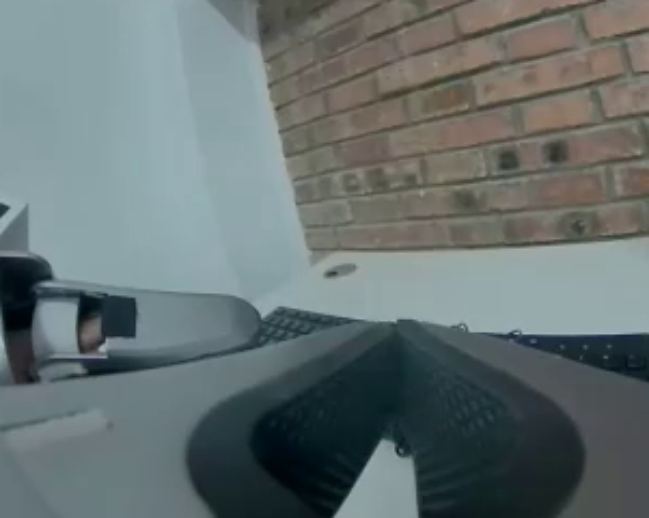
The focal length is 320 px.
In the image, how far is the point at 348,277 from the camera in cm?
65.9

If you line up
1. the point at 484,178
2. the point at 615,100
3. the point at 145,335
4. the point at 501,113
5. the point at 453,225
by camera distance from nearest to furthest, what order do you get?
1. the point at 145,335
2. the point at 615,100
3. the point at 501,113
4. the point at 484,178
5. the point at 453,225

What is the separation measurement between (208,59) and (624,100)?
2.837ft

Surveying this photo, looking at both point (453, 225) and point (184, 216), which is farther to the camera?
point (184, 216)

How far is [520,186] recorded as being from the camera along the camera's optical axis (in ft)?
1.54

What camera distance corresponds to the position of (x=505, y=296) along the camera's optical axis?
0.41m

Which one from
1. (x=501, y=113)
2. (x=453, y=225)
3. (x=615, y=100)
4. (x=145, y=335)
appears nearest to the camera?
(x=145, y=335)

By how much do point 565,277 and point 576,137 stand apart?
22.1cm

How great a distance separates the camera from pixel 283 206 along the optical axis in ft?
2.79

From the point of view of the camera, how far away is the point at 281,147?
829mm

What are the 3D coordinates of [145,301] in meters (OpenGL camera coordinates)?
(-0.087, -0.023, -0.160)

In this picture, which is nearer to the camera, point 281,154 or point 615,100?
point 615,100

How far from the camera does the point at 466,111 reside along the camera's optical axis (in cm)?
48.1

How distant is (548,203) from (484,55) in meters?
0.28

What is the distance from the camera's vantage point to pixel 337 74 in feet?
2.07

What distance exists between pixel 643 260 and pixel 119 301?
1.804 feet

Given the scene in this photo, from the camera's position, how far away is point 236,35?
0.72 metres

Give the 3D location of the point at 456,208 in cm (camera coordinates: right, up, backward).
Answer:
(24.3, 8.8, -56.7)

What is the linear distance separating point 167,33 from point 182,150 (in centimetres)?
29.3

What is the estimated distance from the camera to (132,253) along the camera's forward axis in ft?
2.47

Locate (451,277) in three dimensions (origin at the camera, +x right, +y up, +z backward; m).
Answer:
(0.205, -0.036, -0.515)

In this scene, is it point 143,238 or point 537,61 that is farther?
point 143,238

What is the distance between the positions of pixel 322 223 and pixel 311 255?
0.11m
